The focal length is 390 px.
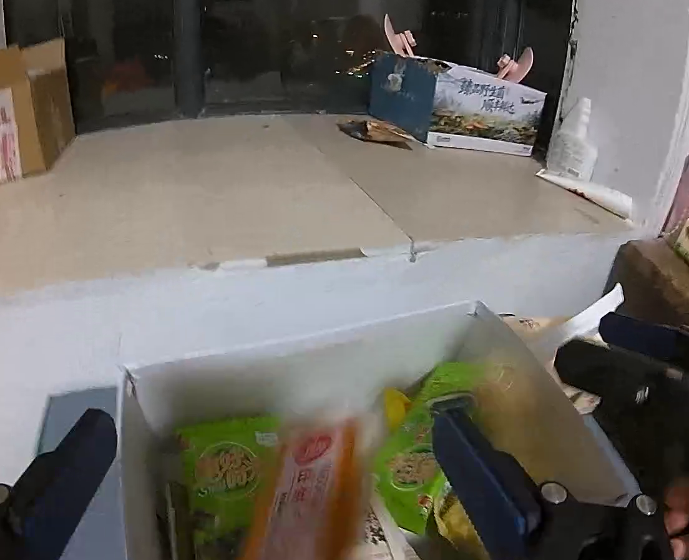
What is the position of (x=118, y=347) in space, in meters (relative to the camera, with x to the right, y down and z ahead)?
(-0.199, 0.059, 0.294)

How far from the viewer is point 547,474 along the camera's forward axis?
0.789 ft

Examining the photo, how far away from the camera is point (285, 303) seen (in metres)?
0.336

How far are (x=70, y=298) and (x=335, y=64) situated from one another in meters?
0.724

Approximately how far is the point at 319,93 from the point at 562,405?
0.758 m

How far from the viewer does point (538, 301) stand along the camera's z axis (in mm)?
509

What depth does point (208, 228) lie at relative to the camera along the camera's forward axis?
339 mm

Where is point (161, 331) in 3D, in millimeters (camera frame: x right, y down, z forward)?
(-157, 44, 303)

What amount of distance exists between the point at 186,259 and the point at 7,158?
0.412m

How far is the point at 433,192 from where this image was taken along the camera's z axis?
47.3 centimetres

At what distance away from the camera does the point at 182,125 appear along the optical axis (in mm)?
629

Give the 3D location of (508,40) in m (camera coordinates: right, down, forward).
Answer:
(0.444, -0.601, 0.775)

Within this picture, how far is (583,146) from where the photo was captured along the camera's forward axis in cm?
62.0

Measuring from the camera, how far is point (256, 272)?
1.007ft

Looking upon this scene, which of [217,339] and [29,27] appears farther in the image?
[29,27]

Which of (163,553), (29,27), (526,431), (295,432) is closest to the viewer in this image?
(163,553)

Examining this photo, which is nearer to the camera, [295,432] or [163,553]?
[163,553]

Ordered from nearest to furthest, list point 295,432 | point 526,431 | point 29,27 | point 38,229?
point 295,432 → point 526,431 → point 38,229 → point 29,27

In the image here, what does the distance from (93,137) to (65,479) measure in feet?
2.368

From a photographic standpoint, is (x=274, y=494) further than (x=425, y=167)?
No

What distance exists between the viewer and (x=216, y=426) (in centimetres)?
24.5

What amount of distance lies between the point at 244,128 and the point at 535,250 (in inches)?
20.01

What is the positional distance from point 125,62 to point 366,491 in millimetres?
799
